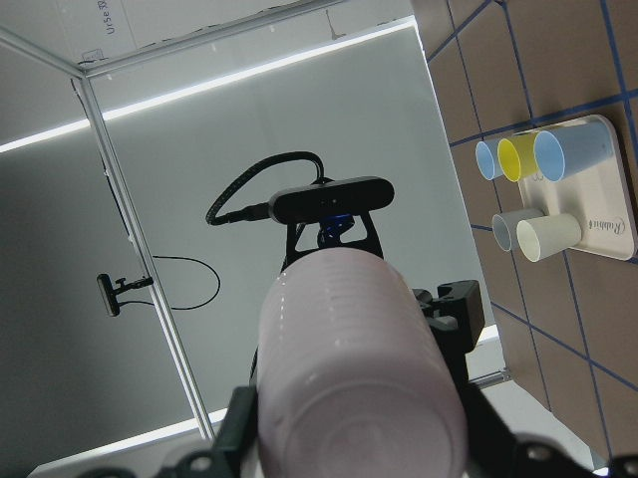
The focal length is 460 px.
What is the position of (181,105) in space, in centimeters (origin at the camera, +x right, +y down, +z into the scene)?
(-70.4, -67.9, 234.8)

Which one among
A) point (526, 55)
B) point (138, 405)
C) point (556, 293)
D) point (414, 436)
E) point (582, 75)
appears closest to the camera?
point (414, 436)

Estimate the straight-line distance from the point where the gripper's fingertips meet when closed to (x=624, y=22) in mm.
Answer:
633

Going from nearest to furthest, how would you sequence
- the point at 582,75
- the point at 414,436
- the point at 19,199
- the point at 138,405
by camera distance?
the point at 414,436 → the point at 582,75 → the point at 19,199 → the point at 138,405

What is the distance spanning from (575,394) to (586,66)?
71.2cm

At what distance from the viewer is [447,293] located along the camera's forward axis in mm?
266

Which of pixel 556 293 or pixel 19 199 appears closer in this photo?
pixel 556 293

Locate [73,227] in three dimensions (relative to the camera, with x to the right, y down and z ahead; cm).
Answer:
(-125.5, -5.8, 234.6)

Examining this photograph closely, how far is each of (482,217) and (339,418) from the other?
119.6 cm

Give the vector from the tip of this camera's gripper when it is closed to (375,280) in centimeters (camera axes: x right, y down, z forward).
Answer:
(0.8, -4.3, 0.8)

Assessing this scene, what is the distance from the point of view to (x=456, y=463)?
0.127m

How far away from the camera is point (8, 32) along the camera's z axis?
91.1cm

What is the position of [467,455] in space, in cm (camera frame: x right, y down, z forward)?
(4.2, 6.3, 13.4)

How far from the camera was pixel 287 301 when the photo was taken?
16.8cm

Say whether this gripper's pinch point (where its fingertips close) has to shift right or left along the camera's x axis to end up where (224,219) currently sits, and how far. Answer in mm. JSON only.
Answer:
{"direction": "left", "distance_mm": 86}

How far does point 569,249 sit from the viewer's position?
857 mm

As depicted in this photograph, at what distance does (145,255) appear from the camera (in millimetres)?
1311

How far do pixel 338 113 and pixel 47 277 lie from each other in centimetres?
171.9

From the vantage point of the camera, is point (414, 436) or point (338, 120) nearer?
point (414, 436)

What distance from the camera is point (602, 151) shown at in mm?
644

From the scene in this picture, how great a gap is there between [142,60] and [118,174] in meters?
0.322

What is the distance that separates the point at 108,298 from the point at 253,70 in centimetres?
150.6

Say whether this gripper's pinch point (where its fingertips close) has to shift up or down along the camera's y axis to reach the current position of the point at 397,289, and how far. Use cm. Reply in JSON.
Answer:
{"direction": "up", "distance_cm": 3.9}

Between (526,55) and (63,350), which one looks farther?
(63,350)

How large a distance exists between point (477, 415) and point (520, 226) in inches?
31.05

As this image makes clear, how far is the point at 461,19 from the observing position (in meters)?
1.002

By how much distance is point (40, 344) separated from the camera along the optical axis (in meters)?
2.433
